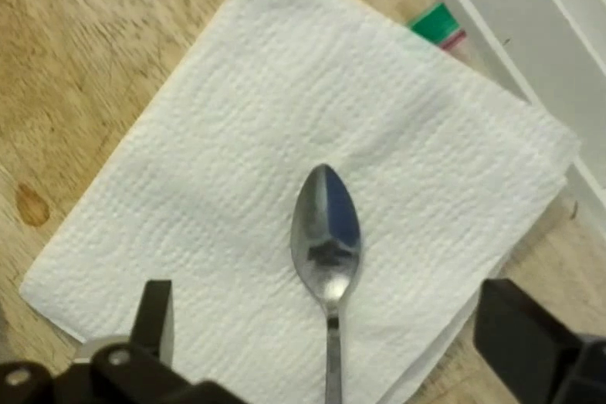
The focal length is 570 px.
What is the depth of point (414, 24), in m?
0.21
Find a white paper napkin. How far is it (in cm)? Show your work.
Pixel: (218, 177)
Edges: (146, 108), (458, 330)
Apparent size = sqrt((458 - 146)^2 + (330 - 108)^2) = 383 px
Physical size ≈ 14.8 cm
Distance from the camera = focal length * physical size / apparent size = 570 * 14.8 / 383 = 22.0 cm
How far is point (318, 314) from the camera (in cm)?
22.7
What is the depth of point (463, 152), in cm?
20.9
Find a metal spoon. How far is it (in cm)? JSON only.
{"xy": [327, 239], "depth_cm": 20.6}
